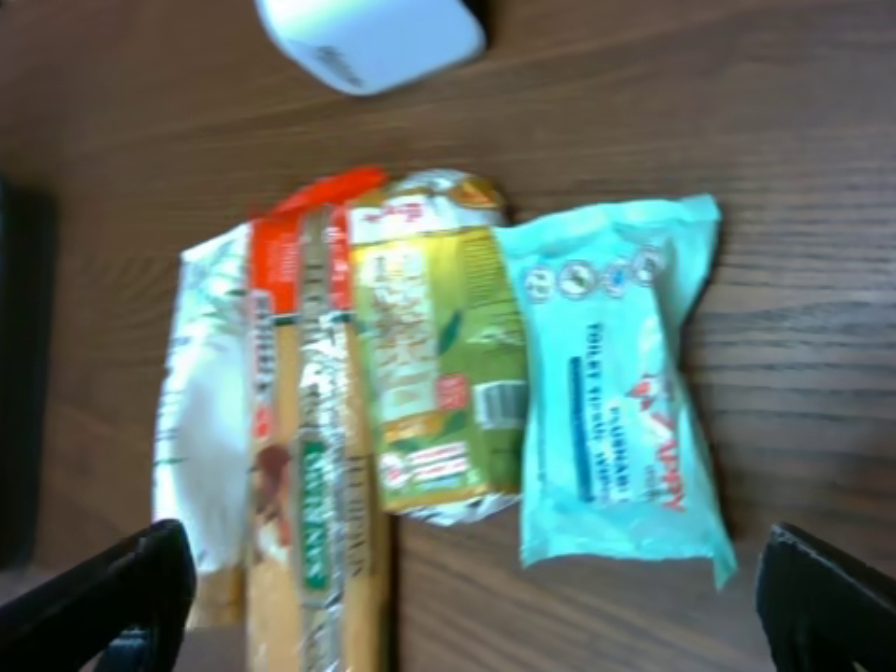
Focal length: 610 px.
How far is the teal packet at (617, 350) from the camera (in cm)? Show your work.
Real size ≈ 12.4 cm
Opposite edges: (606, 204), (634, 556)
Size in pixels = √((634 − 606)² + (556 − 204)²) = 353 px
Distance from the camera = focal length × real size ÷ size in pixels = 610 × 12.4 ÷ 353 = 21.4 cm
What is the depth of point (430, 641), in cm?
27.4
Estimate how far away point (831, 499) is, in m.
0.192
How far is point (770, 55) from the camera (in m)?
0.209
